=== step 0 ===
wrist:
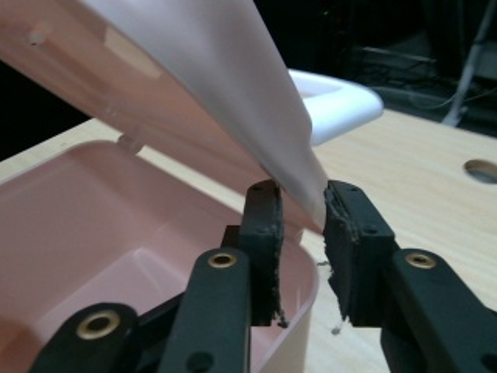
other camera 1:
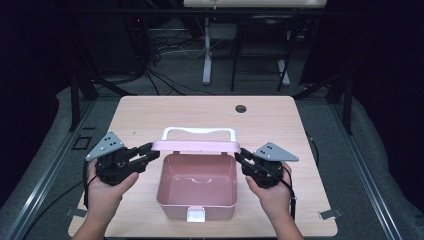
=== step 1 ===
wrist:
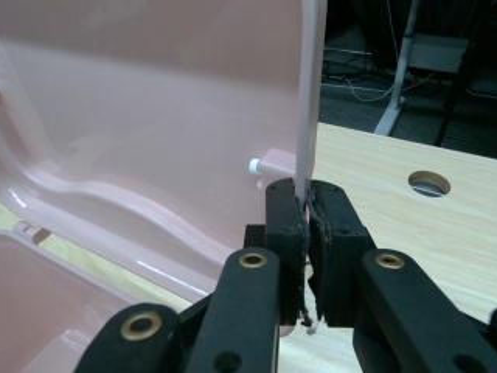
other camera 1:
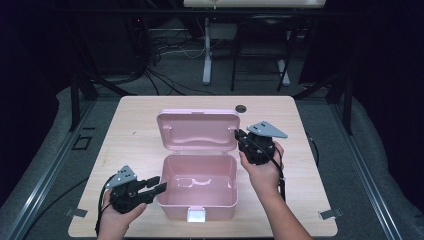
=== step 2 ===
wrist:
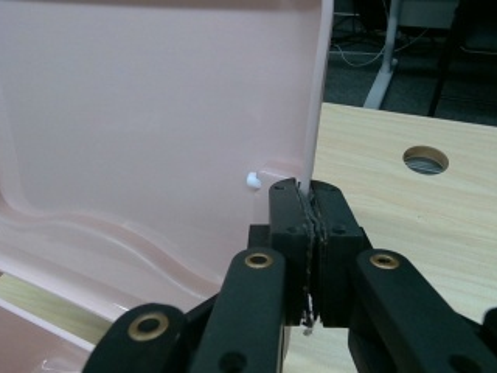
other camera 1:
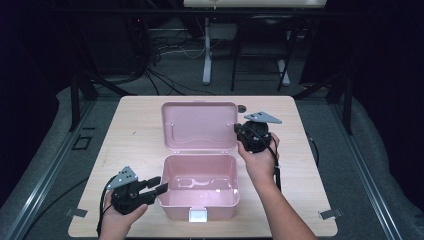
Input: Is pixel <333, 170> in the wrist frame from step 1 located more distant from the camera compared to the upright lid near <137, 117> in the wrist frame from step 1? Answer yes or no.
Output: Yes.
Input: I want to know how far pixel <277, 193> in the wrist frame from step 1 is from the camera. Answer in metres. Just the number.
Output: 0.10
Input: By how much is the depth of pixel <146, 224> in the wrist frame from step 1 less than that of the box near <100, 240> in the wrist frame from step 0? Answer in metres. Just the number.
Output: 0.11
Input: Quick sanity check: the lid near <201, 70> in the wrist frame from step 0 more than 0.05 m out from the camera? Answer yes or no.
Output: Yes.
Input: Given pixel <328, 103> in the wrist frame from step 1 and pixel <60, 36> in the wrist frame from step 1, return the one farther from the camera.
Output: pixel <328, 103> in the wrist frame from step 1
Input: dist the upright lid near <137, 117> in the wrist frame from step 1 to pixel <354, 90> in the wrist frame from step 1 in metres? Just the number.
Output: 1.93
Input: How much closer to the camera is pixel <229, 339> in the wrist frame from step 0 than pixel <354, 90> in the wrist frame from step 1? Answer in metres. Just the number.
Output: 1.86
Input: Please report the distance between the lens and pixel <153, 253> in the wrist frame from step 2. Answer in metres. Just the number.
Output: 0.20
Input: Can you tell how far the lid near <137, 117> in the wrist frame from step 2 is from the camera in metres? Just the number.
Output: 0.18
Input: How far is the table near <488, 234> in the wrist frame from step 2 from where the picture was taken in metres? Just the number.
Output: 0.30
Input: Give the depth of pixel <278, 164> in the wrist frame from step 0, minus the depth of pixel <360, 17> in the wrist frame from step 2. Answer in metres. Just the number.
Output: -1.80
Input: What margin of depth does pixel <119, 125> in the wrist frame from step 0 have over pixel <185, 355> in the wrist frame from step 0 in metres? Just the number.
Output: 0.20
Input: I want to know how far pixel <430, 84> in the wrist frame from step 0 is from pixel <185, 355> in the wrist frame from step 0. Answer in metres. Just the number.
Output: 2.27
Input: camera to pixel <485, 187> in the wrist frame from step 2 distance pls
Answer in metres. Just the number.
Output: 0.34
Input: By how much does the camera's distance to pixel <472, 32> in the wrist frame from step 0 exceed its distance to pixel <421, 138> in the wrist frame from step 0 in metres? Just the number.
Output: 1.03
